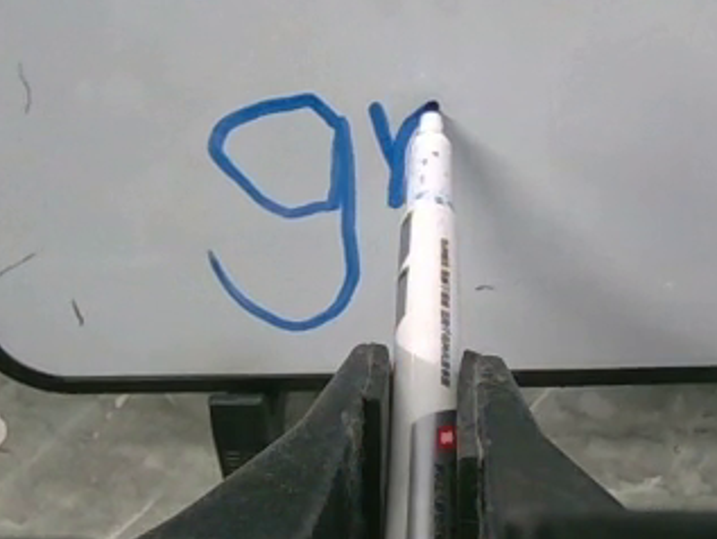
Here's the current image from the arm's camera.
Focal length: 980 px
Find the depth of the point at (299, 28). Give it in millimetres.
Approx. 187 mm
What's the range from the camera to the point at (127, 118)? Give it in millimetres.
Approx. 202 mm
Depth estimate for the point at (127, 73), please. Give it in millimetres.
Approx. 195 mm
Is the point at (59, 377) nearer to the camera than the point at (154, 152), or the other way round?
The point at (154, 152)
